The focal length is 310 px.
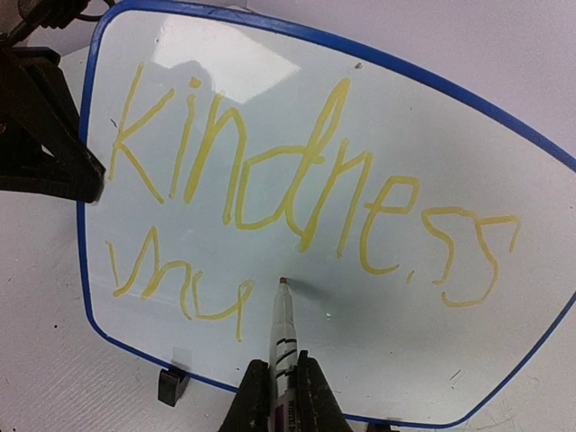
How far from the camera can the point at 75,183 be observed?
128 mm

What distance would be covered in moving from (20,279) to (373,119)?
0.306m

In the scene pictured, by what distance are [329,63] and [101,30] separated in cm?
10.2

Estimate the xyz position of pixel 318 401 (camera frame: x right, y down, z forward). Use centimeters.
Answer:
(0.9, 4.6, 6.7)

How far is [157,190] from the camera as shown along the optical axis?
0.437 ft

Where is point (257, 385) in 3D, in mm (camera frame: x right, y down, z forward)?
(-6, 45, 74)

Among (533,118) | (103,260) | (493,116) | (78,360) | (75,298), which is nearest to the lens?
(493,116)

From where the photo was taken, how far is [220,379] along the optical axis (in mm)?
183

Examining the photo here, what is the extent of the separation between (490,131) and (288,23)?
0.090 metres

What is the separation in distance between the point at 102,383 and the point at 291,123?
22.6 centimetres

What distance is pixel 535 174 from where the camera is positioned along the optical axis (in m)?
0.105

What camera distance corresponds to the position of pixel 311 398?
0.226ft

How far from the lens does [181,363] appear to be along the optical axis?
182 mm

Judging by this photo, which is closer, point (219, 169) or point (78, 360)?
point (219, 169)

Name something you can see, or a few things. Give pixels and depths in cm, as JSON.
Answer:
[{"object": "whiteboard", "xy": [405, 351], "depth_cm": 15.3}, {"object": "marker", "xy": [282, 333], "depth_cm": 10.5}]

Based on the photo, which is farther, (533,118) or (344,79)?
(533,118)

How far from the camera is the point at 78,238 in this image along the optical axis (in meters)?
0.151

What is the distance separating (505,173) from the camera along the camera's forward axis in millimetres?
108
